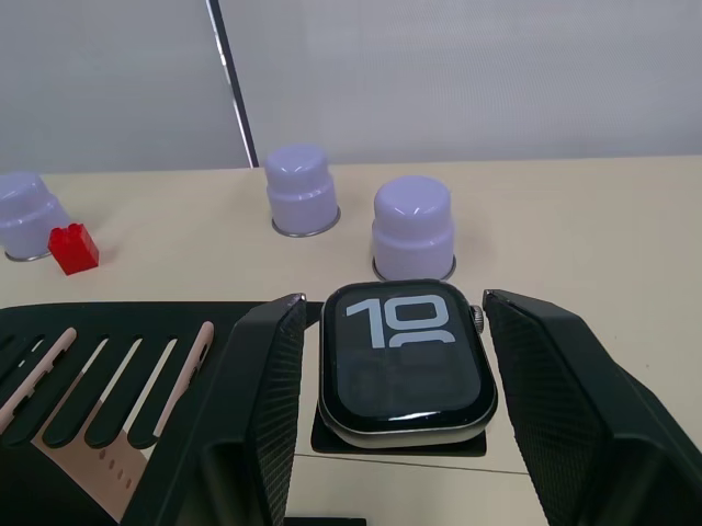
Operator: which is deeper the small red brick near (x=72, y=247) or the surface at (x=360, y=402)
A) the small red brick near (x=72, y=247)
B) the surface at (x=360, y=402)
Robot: A)
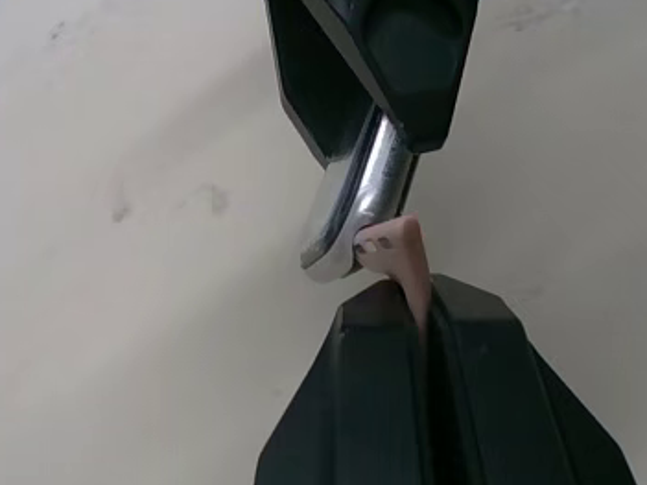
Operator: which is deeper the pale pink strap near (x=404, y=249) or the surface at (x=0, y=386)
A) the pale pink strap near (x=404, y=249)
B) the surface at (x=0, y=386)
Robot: B)
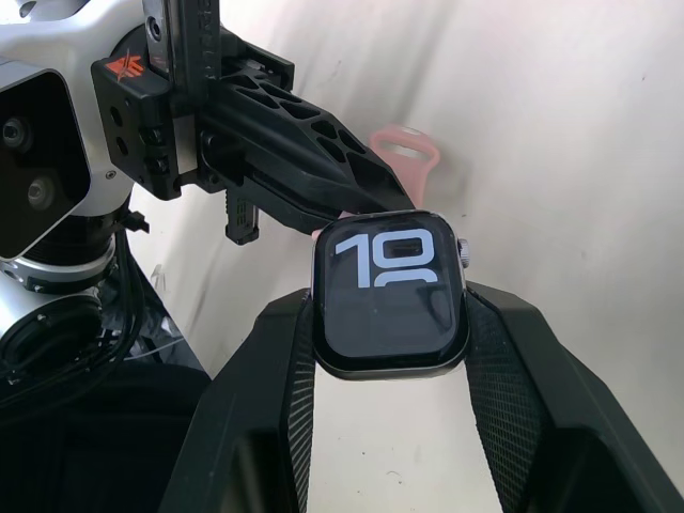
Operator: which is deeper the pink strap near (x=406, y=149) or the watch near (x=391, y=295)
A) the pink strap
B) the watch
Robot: A)
